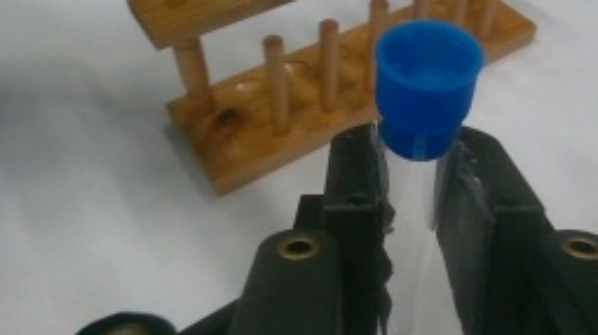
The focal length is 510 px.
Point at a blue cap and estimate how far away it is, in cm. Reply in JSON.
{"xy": [427, 55], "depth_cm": 6.5}
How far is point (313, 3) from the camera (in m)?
0.384
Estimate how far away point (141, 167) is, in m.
0.276
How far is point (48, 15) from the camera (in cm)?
36.7
